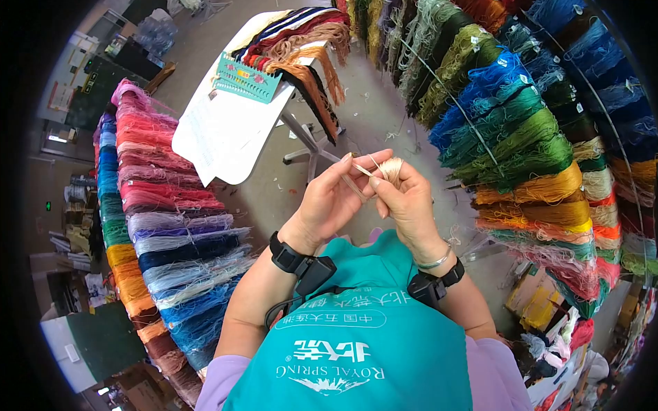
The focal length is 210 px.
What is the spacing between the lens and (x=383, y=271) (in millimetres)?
367

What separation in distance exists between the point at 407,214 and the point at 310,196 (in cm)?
12.3

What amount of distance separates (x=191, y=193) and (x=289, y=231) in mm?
748

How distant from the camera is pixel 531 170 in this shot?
340 millimetres

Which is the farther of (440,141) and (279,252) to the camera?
(440,141)

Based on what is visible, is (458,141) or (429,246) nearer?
(429,246)

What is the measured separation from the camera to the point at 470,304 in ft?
0.813

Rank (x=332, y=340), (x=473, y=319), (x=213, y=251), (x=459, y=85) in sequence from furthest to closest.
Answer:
(x=213, y=251) > (x=459, y=85) > (x=473, y=319) > (x=332, y=340)

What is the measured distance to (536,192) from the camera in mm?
346

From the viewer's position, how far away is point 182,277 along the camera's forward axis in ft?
1.754

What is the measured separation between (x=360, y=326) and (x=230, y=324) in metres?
0.211

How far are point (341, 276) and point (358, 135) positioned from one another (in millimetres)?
1163

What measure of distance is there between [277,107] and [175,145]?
34.8 centimetres

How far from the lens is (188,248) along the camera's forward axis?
2.074ft

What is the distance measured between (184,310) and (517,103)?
1.031 meters

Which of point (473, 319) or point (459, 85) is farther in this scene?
point (459, 85)

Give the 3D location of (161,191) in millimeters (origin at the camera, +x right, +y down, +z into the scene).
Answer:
(-619, -55, 607)

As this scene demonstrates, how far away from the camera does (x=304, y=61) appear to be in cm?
44.4

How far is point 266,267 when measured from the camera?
29.1 cm

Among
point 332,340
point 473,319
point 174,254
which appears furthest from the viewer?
point 174,254

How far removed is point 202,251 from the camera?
689 mm

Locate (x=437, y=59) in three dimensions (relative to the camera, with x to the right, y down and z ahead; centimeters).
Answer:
(31.6, -45.0, 47.0)

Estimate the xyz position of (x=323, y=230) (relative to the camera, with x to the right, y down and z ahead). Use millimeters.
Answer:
(-8, 34, 297)
